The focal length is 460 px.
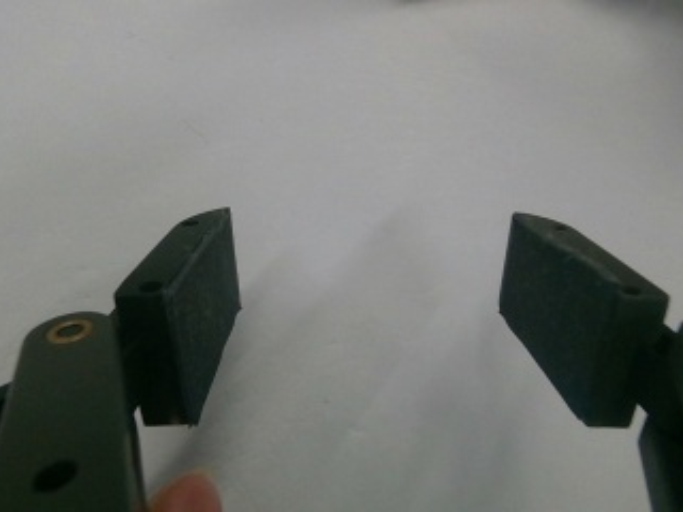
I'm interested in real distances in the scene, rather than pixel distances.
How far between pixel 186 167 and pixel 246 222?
2.5 cm

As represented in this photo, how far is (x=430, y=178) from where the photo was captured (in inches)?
5.98

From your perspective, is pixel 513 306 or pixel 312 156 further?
pixel 312 156

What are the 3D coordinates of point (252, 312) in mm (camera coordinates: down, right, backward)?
(15, -23, -119)

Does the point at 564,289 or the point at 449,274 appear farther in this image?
the point at 449,274

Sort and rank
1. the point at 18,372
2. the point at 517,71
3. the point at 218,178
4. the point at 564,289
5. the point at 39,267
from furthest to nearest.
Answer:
the point at 517,71 → the point at 218,178 → the point at 39,267 → the point at 564,289 → the point at 18,372

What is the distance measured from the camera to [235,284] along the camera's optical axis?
0.109 meters

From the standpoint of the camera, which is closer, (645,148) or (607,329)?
(607,329)

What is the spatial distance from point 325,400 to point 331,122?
0.296 ft

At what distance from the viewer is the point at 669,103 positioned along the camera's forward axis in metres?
0.195

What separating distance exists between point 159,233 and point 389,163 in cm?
7.5

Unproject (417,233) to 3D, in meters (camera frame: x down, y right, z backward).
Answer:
(-0.007, 0.023, -0.141)

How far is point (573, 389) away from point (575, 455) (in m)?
0.052

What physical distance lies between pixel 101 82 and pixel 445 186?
4.50 inches

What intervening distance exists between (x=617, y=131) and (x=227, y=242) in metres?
0.163

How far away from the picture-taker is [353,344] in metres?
0.121

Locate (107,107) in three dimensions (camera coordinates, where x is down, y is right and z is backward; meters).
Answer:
(-0.046, -0.072, -0.140)

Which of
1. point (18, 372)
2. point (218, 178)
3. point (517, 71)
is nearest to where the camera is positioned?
point (18, 372)

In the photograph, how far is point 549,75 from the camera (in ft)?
0.615

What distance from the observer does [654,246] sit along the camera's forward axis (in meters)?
0.158

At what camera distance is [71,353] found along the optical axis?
0.065 metres

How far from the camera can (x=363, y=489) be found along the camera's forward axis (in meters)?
0.105

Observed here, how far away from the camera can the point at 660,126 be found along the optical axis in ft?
0.614
